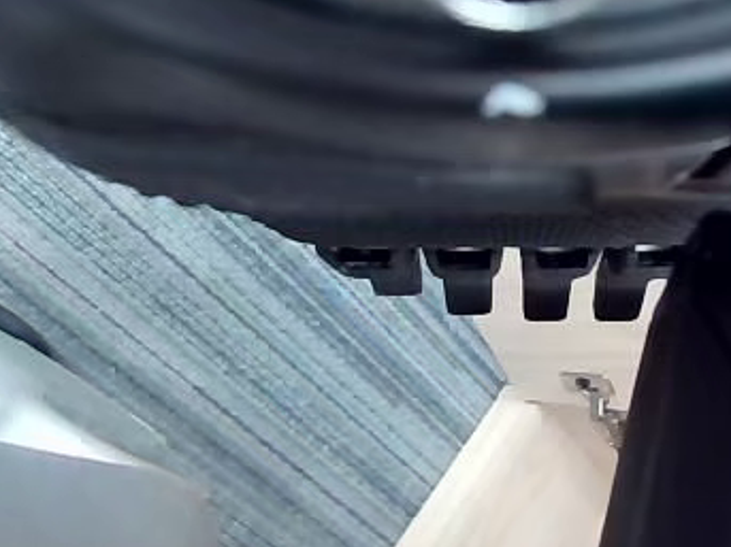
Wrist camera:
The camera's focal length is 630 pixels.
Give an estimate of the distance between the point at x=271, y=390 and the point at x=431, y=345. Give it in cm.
17.2 cm
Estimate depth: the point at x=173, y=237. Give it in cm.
58.9 cm
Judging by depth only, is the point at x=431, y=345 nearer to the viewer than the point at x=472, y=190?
no
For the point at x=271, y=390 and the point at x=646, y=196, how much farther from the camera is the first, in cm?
55.0 cm
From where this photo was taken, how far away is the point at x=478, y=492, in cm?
61.9 cm
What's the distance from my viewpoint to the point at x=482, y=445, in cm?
66.7 cm
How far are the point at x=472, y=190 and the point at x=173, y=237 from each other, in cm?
55.1 cm
